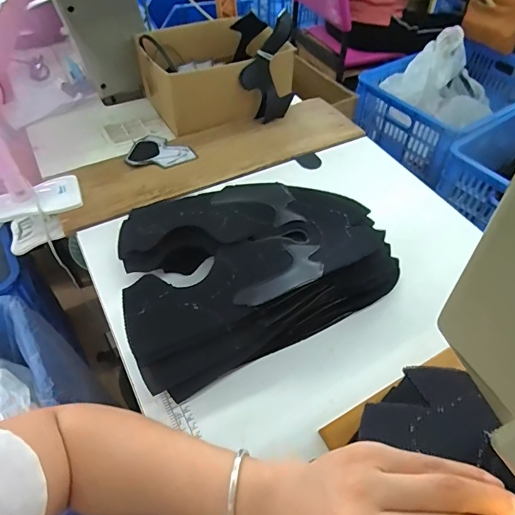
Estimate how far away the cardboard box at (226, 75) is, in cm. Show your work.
Endpoints: (143, 85), (294, 62)
Actual span ≈ 30.5 cm
Span in the image = √((294 - 143)² + (85 - 62)²) = 153 px
Focal length ≈ 410 px
Depth = focal length · actual span / span in the image = 410 · 30.5 / 153 = 81.7 cm
